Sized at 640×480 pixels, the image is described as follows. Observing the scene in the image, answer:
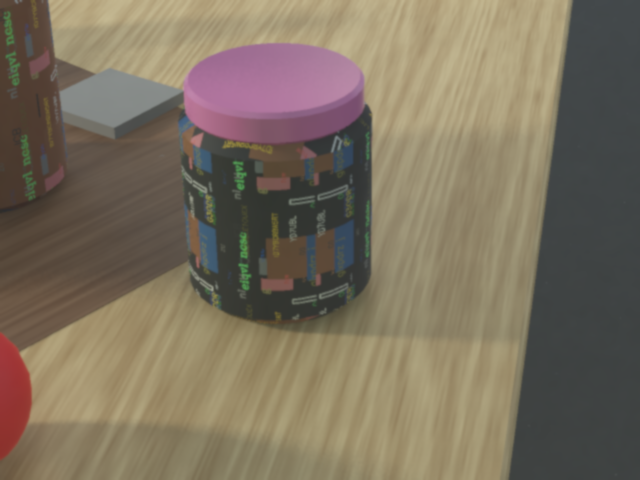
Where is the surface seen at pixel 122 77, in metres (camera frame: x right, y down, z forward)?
(-0.122, -0.101, 0.842)

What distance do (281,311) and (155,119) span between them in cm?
23.8

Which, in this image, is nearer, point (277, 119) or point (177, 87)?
point (277, 119)

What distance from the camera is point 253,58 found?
2.016 ft

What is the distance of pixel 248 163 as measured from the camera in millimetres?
572

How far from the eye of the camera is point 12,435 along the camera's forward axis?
515mm

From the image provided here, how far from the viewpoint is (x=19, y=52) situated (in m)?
0.67

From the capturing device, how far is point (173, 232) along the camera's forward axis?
691mm

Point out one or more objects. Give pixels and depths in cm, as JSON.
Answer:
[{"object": "jar", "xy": [277, 181], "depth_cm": 57.5}]

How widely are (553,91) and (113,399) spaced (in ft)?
1.26

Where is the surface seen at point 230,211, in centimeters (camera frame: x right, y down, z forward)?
(-3.9, -1.2, 58.7)

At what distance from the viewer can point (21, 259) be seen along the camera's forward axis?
671 mm

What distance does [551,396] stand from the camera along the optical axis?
5.466ft

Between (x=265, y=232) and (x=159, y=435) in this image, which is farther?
(x=265, y=232)

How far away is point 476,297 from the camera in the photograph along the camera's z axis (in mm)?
636

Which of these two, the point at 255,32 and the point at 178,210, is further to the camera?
the point at 255,32

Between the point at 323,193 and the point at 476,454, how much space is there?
130 mm

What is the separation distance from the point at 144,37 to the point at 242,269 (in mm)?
362
